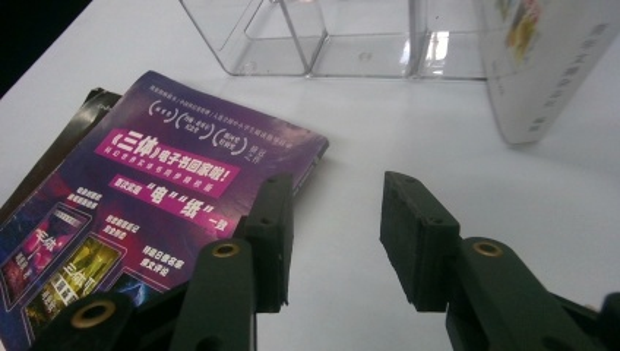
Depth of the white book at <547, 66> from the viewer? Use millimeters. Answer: 129 millimeters
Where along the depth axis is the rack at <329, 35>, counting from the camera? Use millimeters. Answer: 261 millimeters
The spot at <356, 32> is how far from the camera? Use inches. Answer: 10.1 inches
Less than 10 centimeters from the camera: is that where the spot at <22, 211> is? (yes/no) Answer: no
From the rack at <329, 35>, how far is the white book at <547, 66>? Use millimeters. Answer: 170 millimeters
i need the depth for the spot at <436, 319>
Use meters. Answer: 0.143 meters
